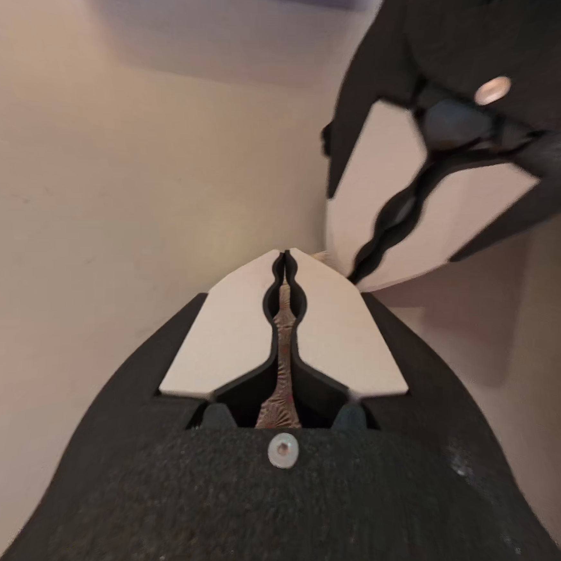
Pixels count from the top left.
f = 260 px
From the camera's point of view, which is nearer: the spot at (x=482, y=308) or the plain beige tabletop located at (x=120, y=170)?
Should be the spot at (x=482, y=308).

From the camera's point of view, which is nearer: the spot at (x=174, y=110) or the spot at (x=285, y=328)?
Should be the spot at (x=285, y=328).

From the camera's point of view, which is nearer: the spot at (x=535, y=454) or the spot at (x=449, y=69)?
Should be the spot at (x=449, y=69).

From the camera's point of view, which is nearer: the spot at (x=254, y=457) or the spot at (x=43, y=85)?
Should be the spot at (x=254, y=457).

